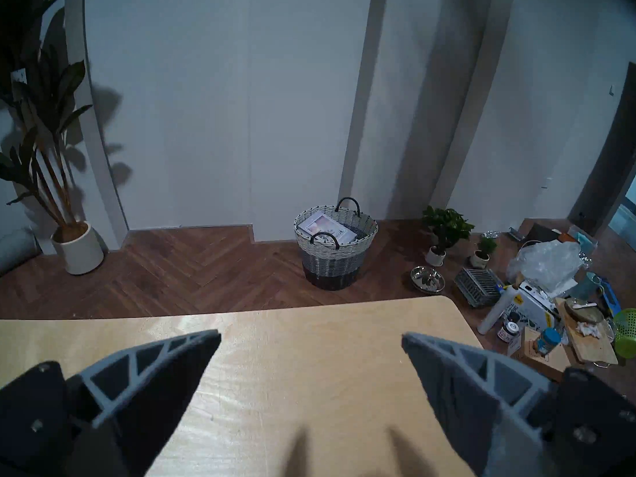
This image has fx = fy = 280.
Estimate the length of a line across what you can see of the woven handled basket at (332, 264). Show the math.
Real size ~ 42.1 cm
Edge pixels: (326, 205), (351, 282)
Size in the image = sqrt((351 - 326)**2 + (282 - 205)**2) = 81 px
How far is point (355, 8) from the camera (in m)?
1.044
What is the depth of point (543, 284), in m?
1.343
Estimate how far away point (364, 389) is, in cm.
32.3
